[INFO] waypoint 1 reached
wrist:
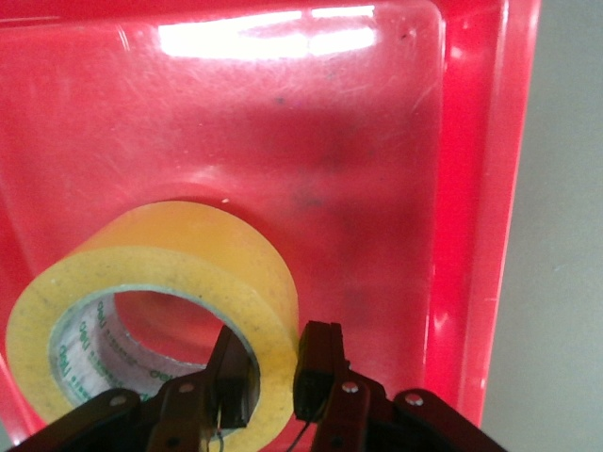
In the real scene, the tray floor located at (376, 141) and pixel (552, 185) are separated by 9.3cm, point to point.
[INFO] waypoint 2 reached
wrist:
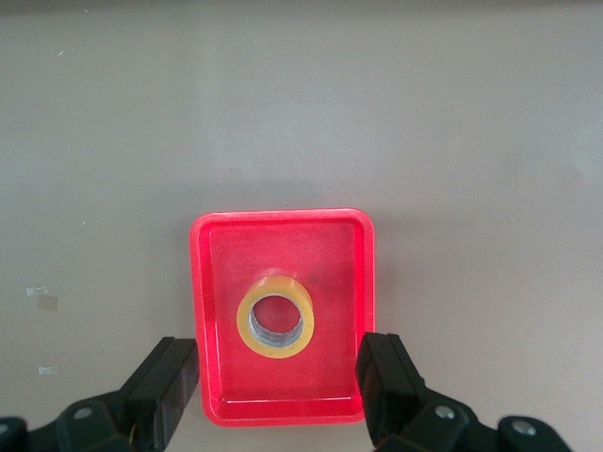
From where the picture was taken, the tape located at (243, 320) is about 52.0cm away.
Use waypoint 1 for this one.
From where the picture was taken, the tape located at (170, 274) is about 11.8cm away.
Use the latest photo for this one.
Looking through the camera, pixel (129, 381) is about 16.8cm away.
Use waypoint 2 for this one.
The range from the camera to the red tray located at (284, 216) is 52.4cm.
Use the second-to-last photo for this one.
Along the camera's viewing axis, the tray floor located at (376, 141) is 17.2cm out.
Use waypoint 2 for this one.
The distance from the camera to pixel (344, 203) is 54.3cm.
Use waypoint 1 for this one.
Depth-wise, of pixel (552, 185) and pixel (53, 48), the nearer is pixel (53, 48).
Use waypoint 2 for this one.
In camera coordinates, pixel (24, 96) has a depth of 52.4cm.
